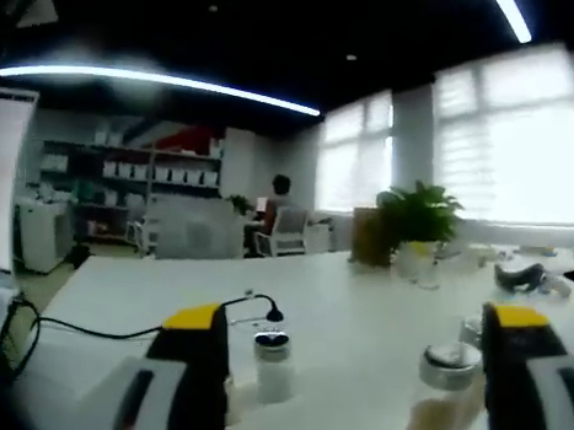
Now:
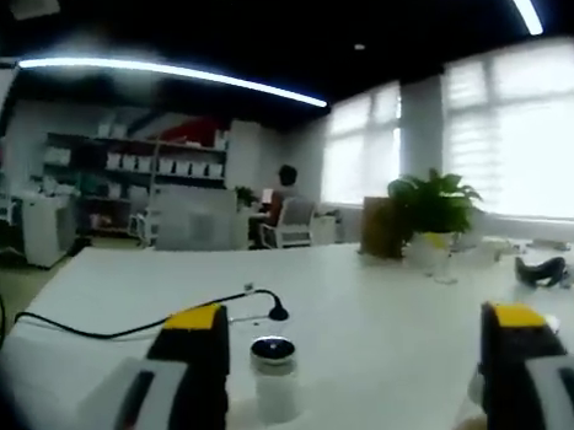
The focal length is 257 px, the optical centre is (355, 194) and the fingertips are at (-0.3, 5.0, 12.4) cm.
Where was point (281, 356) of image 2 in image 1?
[278, 344]
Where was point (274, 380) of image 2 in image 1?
[273, 366]
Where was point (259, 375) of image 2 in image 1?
[261, 362]
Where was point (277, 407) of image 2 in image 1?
[275, 391]
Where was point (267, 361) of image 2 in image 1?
[267, 349]
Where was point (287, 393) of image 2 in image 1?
[284, 380]
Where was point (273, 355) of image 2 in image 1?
[272, 343]
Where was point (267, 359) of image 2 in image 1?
[267, 347]
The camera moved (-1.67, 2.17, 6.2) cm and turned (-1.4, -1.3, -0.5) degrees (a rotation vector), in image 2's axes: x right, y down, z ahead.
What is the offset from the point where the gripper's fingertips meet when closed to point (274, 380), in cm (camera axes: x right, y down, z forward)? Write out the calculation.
Same point in image 1: (273, 366)
Lens distortion: noticeable, but triangulation still works here
With the camera's turn undone = (273, 366) rotated by (1.4, 1.3, 0.5) degrees = (279, 355)
Shift in y = 355 − 380 = -25 px
Pixels from centre = 355 − 194 = 161 px
Depth = (focal length × move down − pixels from centre × move ahead) ÷ shift = (257 × 2.17 − 161 × 6.2) ÷ (-25) = (557.69 − 998.2) ÷ (-25) = -440.51 ÷ (-25) = 17.6 cm
Right of the camera ≈ -7.2 cm
Down from the camera ≈ 16.6 cm
From the fingertips = (right, down, depth) − fingertips = (-7.2, 16.6, 17.6) − (-0.3, 5.0, 12.4) = (-6.9, 11.6, 5.2) cm
Between the fingers? no
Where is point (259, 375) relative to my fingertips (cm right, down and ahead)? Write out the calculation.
Same point in image 1: (261, 362)
Lens distortion: noticeable, but triangulation still works here
With the camera's turn undone = (261, 362) rotated by (1.4, 1.3, 0.5) degrees = (268, 351)
Shift in y = 351 − 375 = -24 px
Pixels from centre = 351 − 194 = 157 px
Depth = (focal length × move down − pixels from centre × move ahead) ÷ shift = (257 × 2.17 − 157 × 6.2) ÷ (-24) = (557.69 − 973.4) ÷ (-24) = -415.71 ÷ (-24) = 17.3 cm
Right of the camera ≈ -8.4 cm
Down from the camera ≈ 16.0 cm
From the fingertips = (right, down, depth) − fingertips = (-8.4, 16.0, 17.3) − (-0.3, 5.0, 12.4) = (-8.1, 11.0, 4.9) cm
Between the fingers? no
